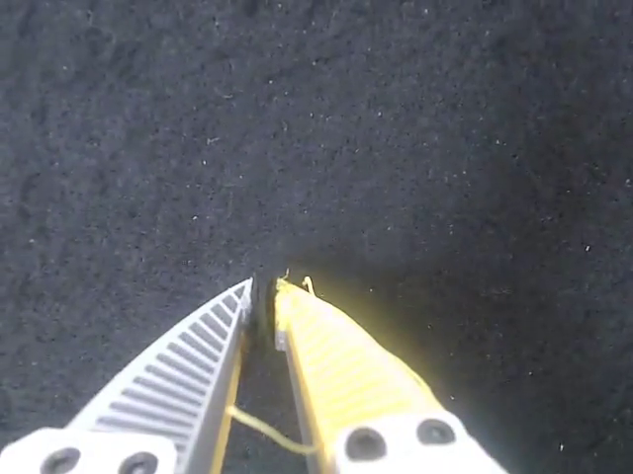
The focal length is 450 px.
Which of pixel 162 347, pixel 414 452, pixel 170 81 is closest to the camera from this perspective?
pixel 414 452

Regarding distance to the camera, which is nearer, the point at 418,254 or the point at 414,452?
the point at 414,452

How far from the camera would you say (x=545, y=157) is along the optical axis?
14.4 centimetres

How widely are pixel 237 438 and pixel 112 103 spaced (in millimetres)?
114

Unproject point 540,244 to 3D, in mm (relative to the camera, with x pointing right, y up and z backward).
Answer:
(77, -4, -148)

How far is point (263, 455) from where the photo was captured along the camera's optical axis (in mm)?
151

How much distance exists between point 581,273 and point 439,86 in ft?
0.26

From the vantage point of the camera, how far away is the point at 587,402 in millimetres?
156

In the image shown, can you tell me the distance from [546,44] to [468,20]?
2.6cm

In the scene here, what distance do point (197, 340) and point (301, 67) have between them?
84 mm

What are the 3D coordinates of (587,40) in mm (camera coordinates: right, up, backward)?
(88, 59, -140)

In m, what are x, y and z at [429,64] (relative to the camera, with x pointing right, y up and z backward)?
(0.038, 0.051, -0.138)

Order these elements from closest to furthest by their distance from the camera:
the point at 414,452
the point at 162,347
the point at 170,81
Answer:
the point at 414,452
the point at 162,347
the point at 170,81

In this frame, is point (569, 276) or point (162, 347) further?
point (569, 276)

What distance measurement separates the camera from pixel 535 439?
0.16m

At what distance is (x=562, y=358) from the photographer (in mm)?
154

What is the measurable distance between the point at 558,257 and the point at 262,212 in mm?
98

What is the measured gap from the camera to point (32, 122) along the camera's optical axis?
0.13 metres

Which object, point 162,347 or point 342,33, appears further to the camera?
point 342,33

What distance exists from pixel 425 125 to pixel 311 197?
0.04 meters

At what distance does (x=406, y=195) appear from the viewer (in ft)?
0.47

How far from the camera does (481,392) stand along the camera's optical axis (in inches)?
6.04

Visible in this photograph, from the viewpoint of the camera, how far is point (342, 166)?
0.14 metres
